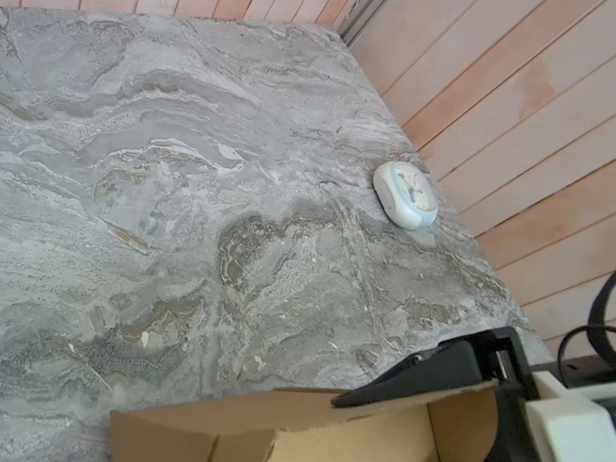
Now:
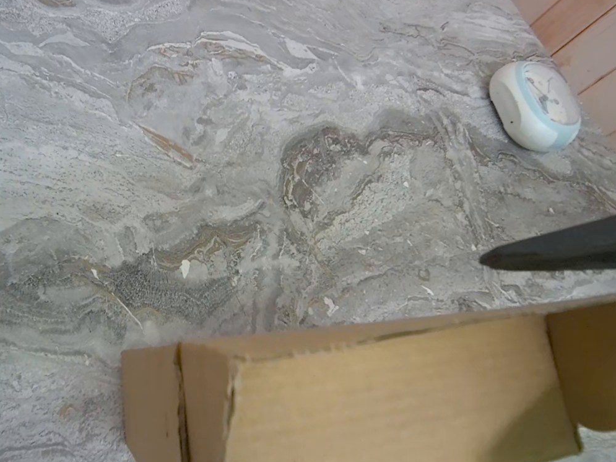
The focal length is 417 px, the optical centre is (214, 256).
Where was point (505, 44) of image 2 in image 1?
[384, 144]
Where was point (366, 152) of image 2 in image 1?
[283, 235]
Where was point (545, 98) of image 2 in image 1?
[412, 189]
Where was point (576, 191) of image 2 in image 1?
[439, 259]
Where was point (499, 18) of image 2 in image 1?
[379, 122]
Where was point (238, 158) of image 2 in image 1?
[184, 244]
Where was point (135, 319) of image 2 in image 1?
[106, 384]
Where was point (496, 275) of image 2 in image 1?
[383, 329]
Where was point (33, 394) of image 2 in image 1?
[24, 454]
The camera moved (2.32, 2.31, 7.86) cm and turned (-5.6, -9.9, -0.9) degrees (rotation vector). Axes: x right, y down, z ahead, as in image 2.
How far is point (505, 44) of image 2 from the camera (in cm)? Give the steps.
Match in image 1: (384, 144)
Lens distortion: small, but non-square pixels can throw off triangulation
Estimated depth ≈ 54.8 cm
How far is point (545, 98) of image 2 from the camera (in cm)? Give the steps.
Match in image 1: (412, 189)
Lens distortion: small, but non-square pixels can throw off triangulation
Estimated depth ≈ 46.3 cm
